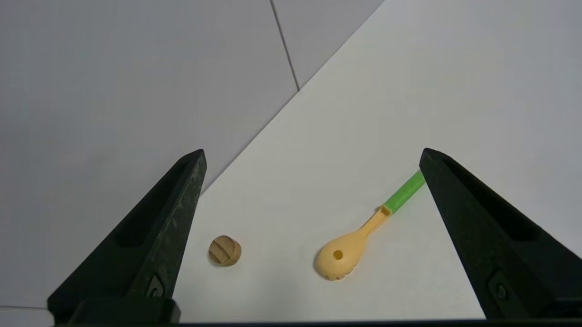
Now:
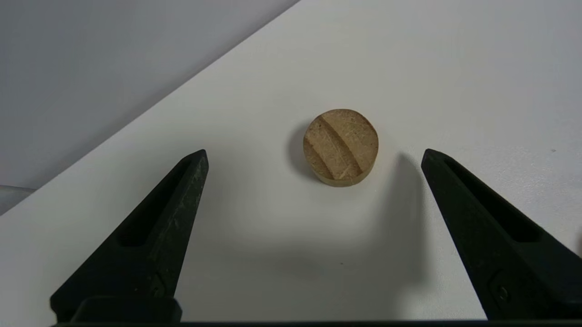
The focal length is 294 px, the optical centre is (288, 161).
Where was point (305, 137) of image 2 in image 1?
[210, 249]
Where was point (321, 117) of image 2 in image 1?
[214, 240]
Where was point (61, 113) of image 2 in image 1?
hidden
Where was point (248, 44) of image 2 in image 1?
hidden
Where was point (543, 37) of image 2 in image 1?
[295, 187]
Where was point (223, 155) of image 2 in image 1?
[183, 265]
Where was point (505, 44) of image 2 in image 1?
[283, 192]
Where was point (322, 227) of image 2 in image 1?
[227, 284]
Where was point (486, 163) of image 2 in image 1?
[283, 241]
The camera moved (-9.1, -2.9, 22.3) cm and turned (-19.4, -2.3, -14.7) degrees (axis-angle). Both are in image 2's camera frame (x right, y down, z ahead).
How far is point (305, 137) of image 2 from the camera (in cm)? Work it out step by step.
In image 1: (210, 249)
Lens distortion: small
With the camera's turn undone = (210, 249) rotated by (19.4, 2.3, 14.7) degrees = (218, 128)
Shift in x = 218 - 305 = -87 px
Pixels from centre = 218 - 288 = -70 px
Depth = (focal length * move right - pixels from centre * move ahead) / shift = (294 * (-9.1) - (-70) * 22.3) / (-87) = (-2675.4 - (-1561)) / (-87) = -1114.4 / (-87) = 12.8 cm
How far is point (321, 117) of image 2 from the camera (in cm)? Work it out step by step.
In image 1: (214, 240)
Lens distortion: small
With the camera's turn undone = (214, 240) rotated by (19.4, 2.3, 14.7) degrees = (223, 120)
Shift in x = 223 - 321 = -98 px
Pixels from centre = 223 - 288 = -65 px
Depth = (focal length * move right - pixels from centre * move ahead) / shift = (294 * (-9.1) - (-65) * 22.3) / (-98) = (-2675.4 - (-1449.5)) / (-98) = -1225.9 / (-98) = 12.5 cm
